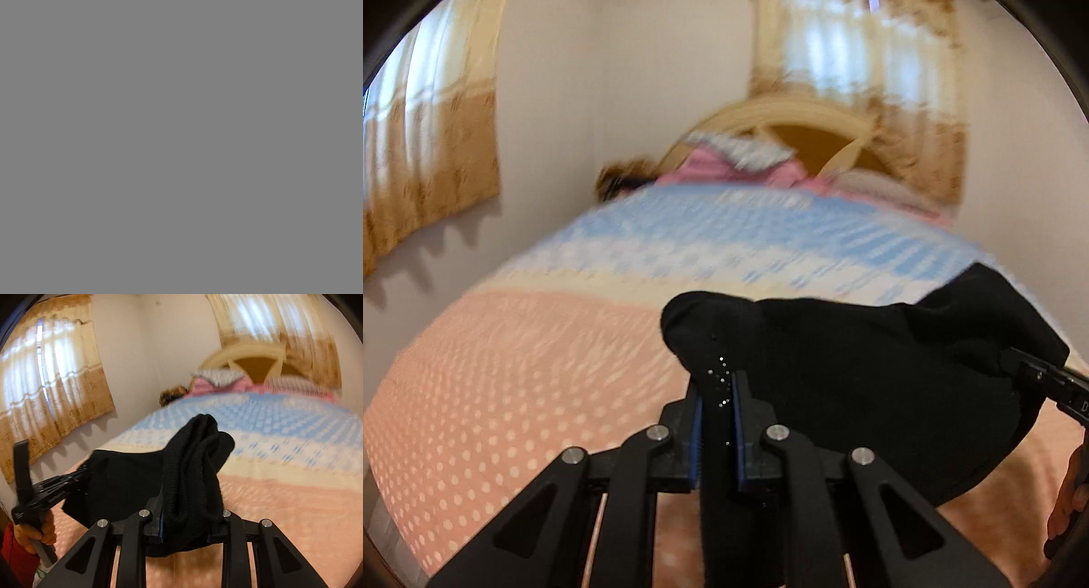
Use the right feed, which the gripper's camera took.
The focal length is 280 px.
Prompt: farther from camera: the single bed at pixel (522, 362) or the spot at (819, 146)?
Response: the spot at (819, 146)

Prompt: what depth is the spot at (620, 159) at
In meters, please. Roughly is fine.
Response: 1.64 m

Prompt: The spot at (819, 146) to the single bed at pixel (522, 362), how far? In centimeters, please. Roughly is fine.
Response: 172 cm

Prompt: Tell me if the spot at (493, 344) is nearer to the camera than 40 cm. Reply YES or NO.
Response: YES

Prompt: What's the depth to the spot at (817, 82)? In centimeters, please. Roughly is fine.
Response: 118 cm

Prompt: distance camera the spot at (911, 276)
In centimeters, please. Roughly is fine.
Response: 47 cm

